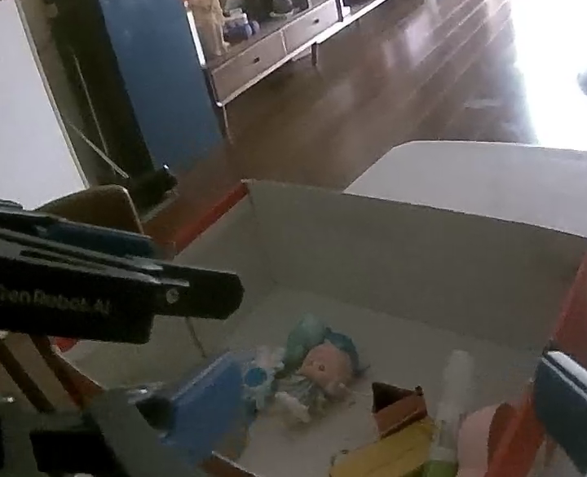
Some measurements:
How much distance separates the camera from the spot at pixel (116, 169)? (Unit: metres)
The spot at pixel (116, 169) lies at roughly 2.269 metres from the camera.

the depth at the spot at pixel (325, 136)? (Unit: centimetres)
The estimated depth of the spot at pixel (325, 136) from the camera is 253.9 centimetres.

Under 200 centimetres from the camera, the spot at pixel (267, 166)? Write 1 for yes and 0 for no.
0

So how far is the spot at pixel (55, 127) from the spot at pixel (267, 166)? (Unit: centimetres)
Going straight from the spot at pixel (55, 127) to the spot at pixel (267, 166) covers 87.1 centimetres.

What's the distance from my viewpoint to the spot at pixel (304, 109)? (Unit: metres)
The spot at pixel (304, 109) appears at a camera distance of 2.821 metres.

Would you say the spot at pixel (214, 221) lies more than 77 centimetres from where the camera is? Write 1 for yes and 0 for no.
0

